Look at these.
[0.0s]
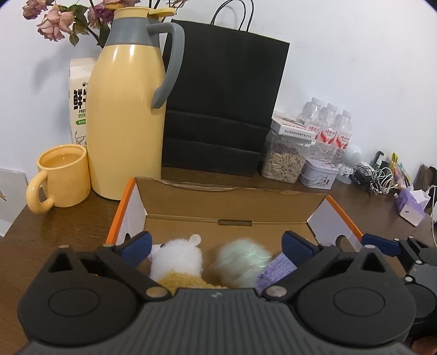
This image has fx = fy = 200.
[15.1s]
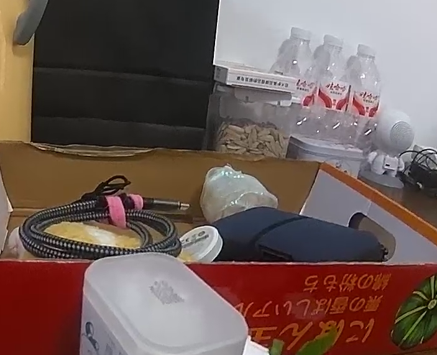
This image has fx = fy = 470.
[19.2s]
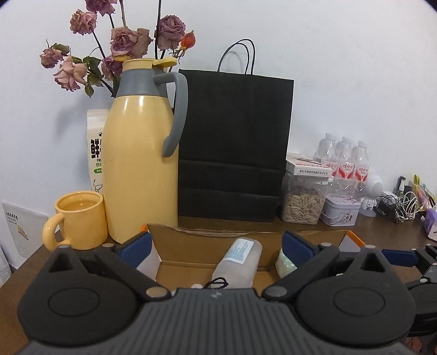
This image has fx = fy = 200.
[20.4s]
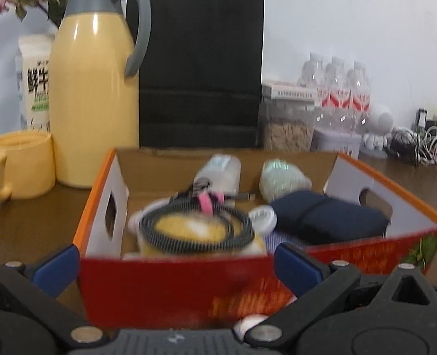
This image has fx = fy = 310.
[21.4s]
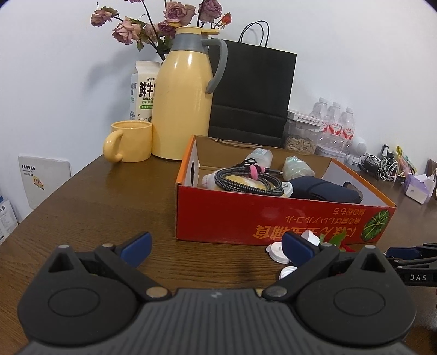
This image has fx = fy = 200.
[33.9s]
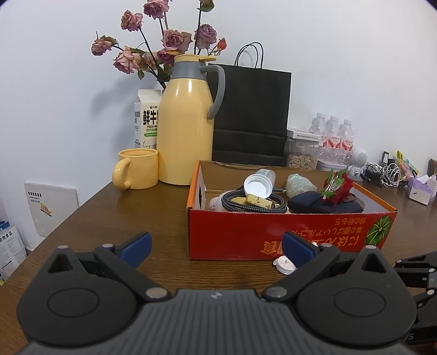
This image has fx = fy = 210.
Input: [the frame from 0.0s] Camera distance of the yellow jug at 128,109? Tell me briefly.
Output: In camera coordinates, the yellow jug at 128,109 has a depth of 9.9 in.
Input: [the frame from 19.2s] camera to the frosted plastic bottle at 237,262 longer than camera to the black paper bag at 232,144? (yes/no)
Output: no
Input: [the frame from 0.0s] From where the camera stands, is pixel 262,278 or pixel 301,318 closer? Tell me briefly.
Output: Comparing pixel 262,278 with pixel 301,318, the nearer to the camera is pixel 301,318.
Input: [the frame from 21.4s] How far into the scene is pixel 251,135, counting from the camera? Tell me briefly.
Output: Pixel 251,135 has a depth from the camera of 22.6 in.
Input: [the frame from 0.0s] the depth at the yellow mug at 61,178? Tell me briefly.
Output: From the lens, the yellow mug at 61,178 is about 9.7 in away.
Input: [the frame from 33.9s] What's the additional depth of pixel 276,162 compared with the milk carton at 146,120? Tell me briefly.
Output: How much farther pixel 276,162 is than the milk carton at 146,120 from the camera: 3.9 in.
